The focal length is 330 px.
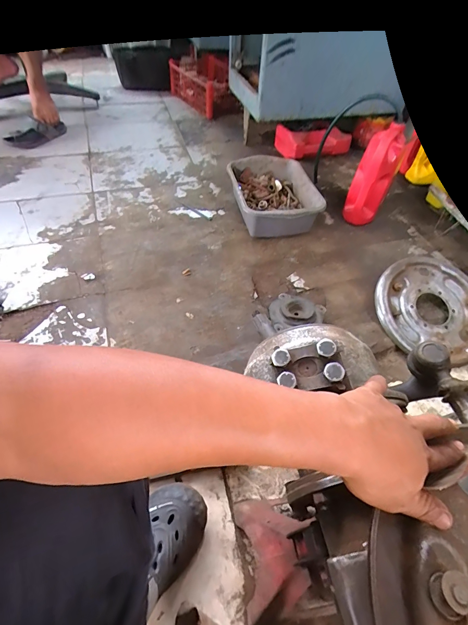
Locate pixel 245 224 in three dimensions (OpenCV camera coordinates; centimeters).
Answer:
(3.6, -27.0, 100.2)

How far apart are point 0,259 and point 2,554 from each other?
0.860 metres

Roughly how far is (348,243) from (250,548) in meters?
0.828

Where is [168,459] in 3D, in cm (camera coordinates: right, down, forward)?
(-3.9, 8.7, 19.4)

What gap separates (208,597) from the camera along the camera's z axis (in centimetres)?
50.6

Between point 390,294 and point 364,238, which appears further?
point 364,238

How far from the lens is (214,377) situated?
8.42 inches

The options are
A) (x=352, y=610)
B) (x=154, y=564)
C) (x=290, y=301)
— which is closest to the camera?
(x=352, y=610)

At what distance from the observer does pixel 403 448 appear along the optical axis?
236 mm

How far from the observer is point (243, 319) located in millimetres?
822

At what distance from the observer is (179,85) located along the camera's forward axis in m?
1.176

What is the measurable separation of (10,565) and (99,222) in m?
0.903

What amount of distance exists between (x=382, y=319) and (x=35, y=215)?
0.986m

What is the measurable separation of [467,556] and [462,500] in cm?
4.1

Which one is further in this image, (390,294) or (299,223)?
(299,223)

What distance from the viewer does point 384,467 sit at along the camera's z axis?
0.740ft

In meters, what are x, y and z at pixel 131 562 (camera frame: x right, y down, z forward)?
(-0.075, 0.183, 0.240)

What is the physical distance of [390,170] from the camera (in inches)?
35.23

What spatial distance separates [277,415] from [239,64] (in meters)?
1.194

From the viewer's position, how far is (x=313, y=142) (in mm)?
1091

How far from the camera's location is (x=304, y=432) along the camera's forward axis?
0.210 metres

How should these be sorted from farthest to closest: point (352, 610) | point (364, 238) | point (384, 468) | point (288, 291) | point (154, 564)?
point (364, 238) → point (288, 291) → point (154, 564) → point (352, 610) → point (384, 468)

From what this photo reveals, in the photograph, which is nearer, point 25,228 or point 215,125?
point 25,228
